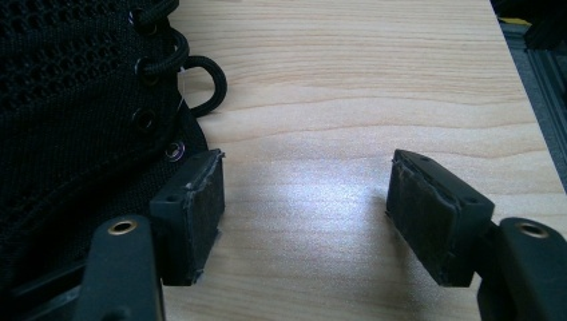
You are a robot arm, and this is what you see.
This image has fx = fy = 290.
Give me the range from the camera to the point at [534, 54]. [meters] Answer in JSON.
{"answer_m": 0.979}
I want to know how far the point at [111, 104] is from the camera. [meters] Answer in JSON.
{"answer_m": 0.100}
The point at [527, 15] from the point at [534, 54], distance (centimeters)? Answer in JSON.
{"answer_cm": 13.6}
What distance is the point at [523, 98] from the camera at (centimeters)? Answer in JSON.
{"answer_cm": 13.5}
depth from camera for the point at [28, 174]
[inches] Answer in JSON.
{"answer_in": 3.4}
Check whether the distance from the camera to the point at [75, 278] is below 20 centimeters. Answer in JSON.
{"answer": true}
